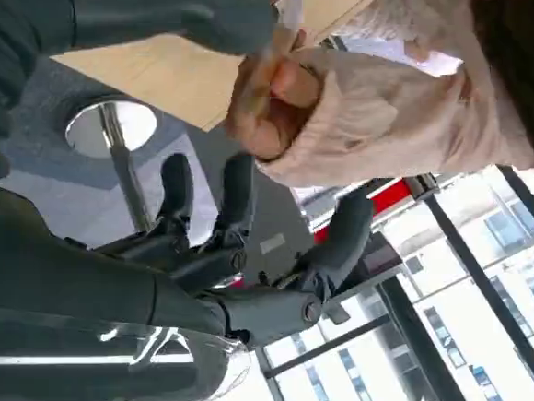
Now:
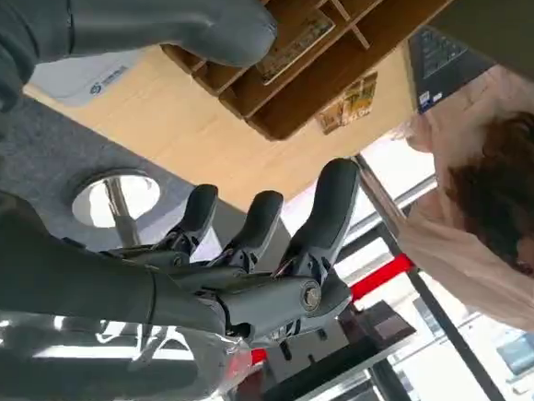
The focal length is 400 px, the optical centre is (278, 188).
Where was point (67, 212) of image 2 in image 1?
[61, 141]
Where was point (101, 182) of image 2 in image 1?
[95, 108]
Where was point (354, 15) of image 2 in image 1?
out of view
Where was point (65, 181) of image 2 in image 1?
[55, 106]
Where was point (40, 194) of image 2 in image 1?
[33, 122]
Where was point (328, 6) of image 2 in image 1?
out of view
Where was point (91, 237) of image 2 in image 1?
[90, 168]
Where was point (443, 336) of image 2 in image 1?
[467, 274]
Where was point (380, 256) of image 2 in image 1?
hidden
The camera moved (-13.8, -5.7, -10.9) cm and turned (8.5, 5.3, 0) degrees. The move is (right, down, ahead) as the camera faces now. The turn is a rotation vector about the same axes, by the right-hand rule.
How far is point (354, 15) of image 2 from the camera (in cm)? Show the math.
Same point in image 1: out of view, so can't triangulate
Depth by eye ≈ 27.3 cm
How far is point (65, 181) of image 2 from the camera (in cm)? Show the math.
Same point in image 1: (55, 106)
Lens distortion: small
With the camera's turn undone = (55, 106) rotated by (-8.5, -5.3, 0) degrees = (9, 164)
Parallax in x = 9 - 65 = -56 px
Pixels from centre = 9 - 278 = -269 px
Depth = (focal length * move right - pixels from centre * move ahead) / parallax = (400 * (-13.8) - (-269) * (-10.9)) / (-56) = (-5520 - 2932.1) / (-56) = -8452.1 / (-56) = 150.9 cm
